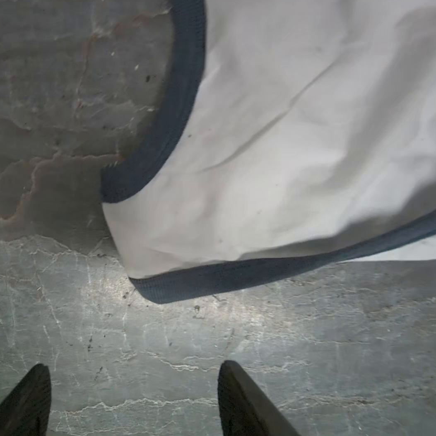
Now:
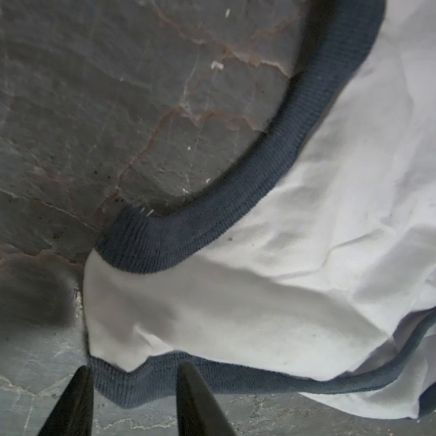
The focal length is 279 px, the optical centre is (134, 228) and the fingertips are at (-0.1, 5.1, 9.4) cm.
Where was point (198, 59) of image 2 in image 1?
[92, 0]
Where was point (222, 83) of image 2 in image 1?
[114, 3]
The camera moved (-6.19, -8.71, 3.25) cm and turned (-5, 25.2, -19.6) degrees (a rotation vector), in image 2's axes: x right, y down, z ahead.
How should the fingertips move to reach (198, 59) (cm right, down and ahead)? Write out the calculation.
Match in image 1: (92, 0)
Lens distortion: small
With the camera's turn undone = (92, 0) rotated by (5, -25.2, 19.6) degrees = (50, -98)
Parallax in y = -98 - 59 = -157 px
Pixels from centre = -98 - 228 = -326 px
Depth = (focal length · move down - pixels from centre · move ahead) / parallax = (279 · (-8.71) - (-326) · 3.25) / (-157) = (-2430.09 - (-1059.5)) / (-157) = -1370.59 / (-157) = 8.7 cm
Right of the camera ≈ 2.0 cm
Down from the camera ≈ -5.0 cm
From the fingertips = (right, down, depth) - fingertips = (2.0, -5.0, 8.7) - (-0.1, 5.1, 9.4) = (2.1, -10.1, -0.7) cm
Between the fingers? no
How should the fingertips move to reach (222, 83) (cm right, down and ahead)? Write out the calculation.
Match in image 1: (114, 3)
Lens distortion: small
With the camera's turn undone = (114, 3) rotated by (5, -25.2, 19.6) degrees = (74, -74)
Parallax in y = -74 - 83 = -157 px
Pixels from centre = -74 - 228 = -302 px
Depth = (focal length · move down - pixels from centre · move ahead) / parallax = (279 · (-8.71) - (-302) · 3.25) / (-157) = (-2430.09 - (-981.5)) / (-157) = -1448.59 / (-157) = 9.2 cm
Right of the camera ≈ 2.9 cm
Down from the camera ≈ -4.5 cm
From the fingertips = (right, down, depth) - fingertips = (2.9, -4.5, 9.2) - (-0.1, 5.1, 9.4) = (3.0, -9.6, -0.2) cm
Between the fingers? no
